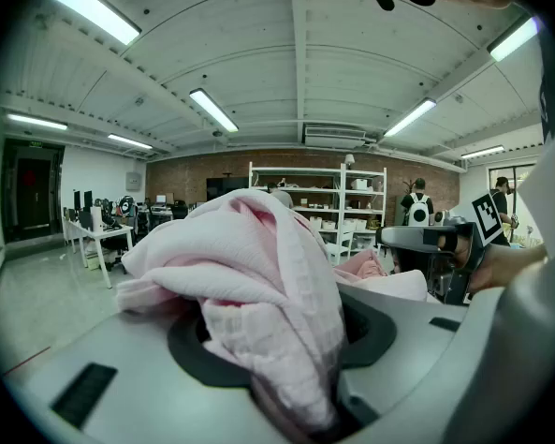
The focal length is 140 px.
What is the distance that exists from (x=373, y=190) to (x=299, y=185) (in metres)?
2.092

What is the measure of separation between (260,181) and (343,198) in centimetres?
223.4

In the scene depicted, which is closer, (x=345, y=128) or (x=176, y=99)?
(x=176, y=99)

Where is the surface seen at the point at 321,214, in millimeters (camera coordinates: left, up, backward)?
(-1188, 209, -3717)

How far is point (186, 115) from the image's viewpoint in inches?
82.36

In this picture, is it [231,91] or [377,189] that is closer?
[231,91]

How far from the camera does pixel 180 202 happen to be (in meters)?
3.025

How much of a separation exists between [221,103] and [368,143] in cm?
357.0

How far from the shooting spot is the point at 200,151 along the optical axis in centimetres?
387.3

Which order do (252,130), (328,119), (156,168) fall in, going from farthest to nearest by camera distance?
1. (156,168)
2. (252,130)
3. (328,119)

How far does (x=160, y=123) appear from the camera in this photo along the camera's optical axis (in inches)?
92.94

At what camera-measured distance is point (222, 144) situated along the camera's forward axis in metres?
3.791

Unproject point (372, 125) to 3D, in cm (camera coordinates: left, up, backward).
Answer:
(-198.0, 196.2, -222.0)

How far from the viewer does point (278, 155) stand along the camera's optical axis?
3725mm

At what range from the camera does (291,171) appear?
10.959 ft

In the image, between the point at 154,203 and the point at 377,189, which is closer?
the point at 377,189

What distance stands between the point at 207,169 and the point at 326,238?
4.127 m

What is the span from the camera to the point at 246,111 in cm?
243.1

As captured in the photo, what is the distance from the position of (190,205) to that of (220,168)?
5.138 ft

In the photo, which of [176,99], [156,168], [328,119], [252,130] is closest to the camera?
[176,99]

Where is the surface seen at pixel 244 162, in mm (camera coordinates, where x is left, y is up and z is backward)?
(961, 1729, -3862)

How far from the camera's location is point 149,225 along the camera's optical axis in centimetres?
294.4

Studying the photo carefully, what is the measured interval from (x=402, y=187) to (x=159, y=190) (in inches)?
325.65
